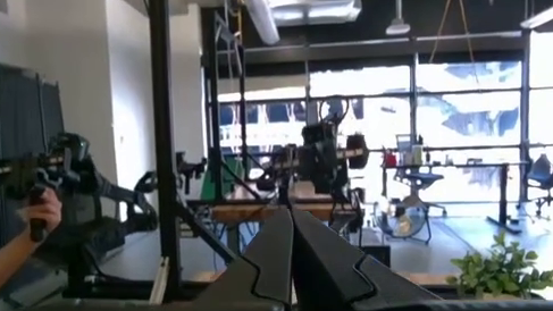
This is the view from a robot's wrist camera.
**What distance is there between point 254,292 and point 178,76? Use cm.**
433.6 cm

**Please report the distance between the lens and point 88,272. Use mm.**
899 mm

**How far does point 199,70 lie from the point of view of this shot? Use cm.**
421.9 cm

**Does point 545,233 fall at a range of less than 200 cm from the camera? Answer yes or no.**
no

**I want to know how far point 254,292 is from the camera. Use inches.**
2.4 in

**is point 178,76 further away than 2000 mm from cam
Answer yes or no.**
yes

